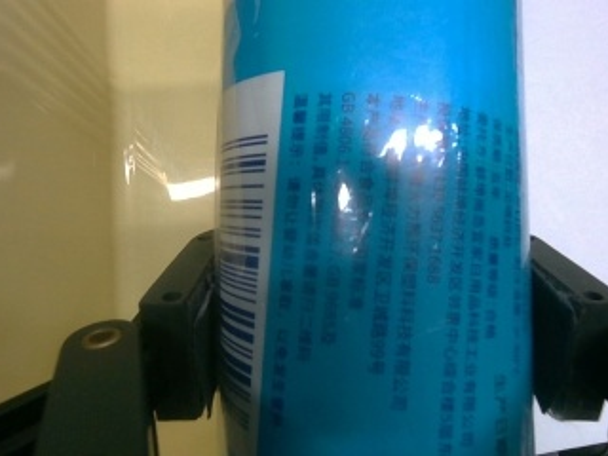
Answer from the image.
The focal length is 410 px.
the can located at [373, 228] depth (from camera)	6 cm
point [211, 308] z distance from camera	8 cm
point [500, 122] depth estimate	6 cm
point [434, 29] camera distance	6 cm
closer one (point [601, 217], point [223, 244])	Point [223, 244]
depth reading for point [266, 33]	7 cm
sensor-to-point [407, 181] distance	6 cm
